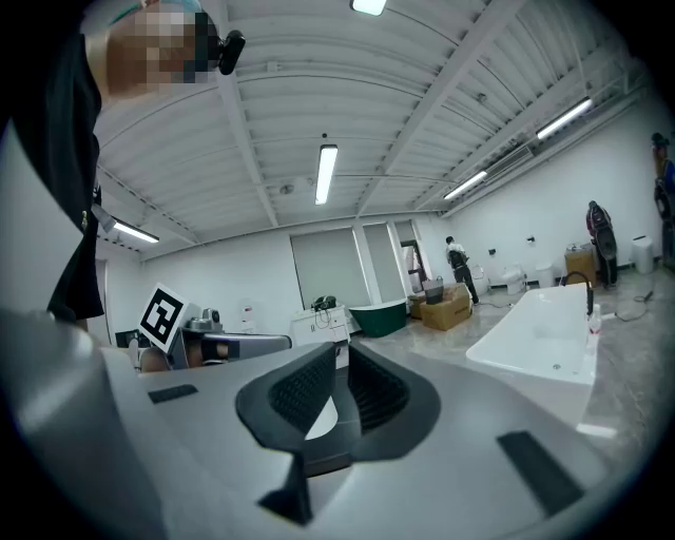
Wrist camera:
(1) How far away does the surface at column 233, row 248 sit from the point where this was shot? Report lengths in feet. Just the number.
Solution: 10.3
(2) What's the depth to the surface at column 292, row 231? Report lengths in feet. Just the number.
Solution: 11.8
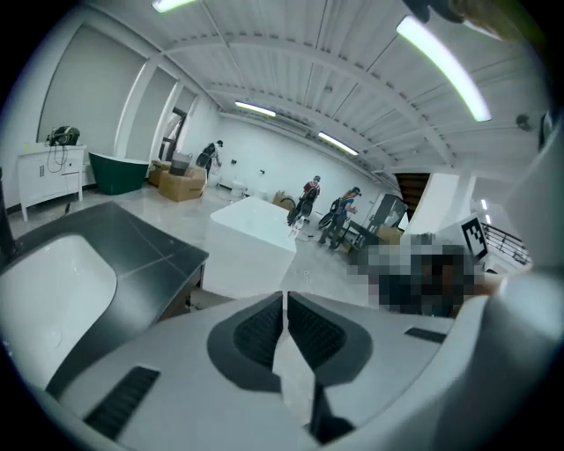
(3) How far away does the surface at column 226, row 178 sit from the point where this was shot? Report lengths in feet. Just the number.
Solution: 15.0
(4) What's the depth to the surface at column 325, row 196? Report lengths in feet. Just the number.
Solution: 15.0
